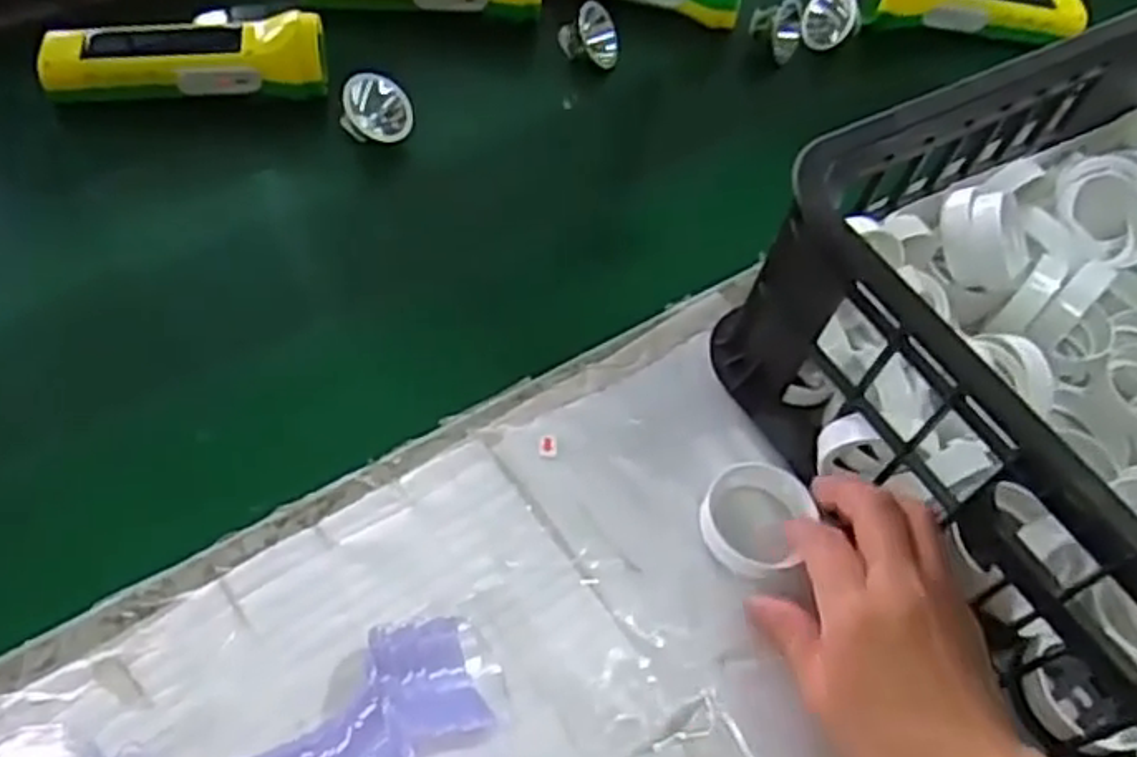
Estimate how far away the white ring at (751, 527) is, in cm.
45.7
